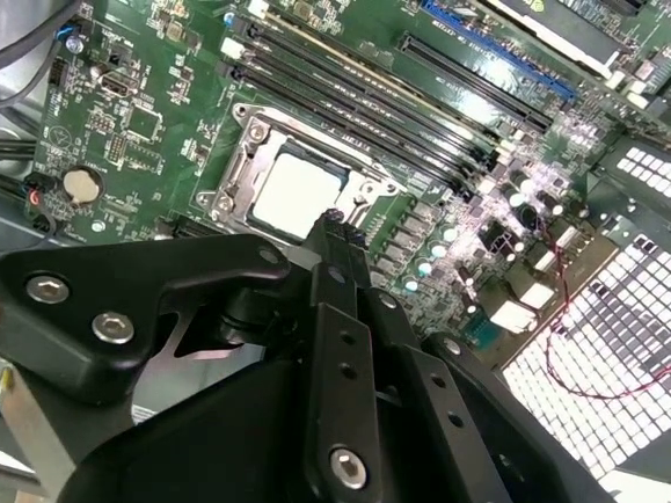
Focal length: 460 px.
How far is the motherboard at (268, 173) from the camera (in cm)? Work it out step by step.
Physical span ≈ 31.5 cm
Edge pixels: (36, 173), (586, 173)
Span in the image = 586 − 36 = 550 px
Depth = focal length × physical span / span in the image = 460 × 31.5 / 550 = 26.3 cm
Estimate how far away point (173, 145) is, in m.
0.255
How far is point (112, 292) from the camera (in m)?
0.080
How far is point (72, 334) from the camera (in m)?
0.068
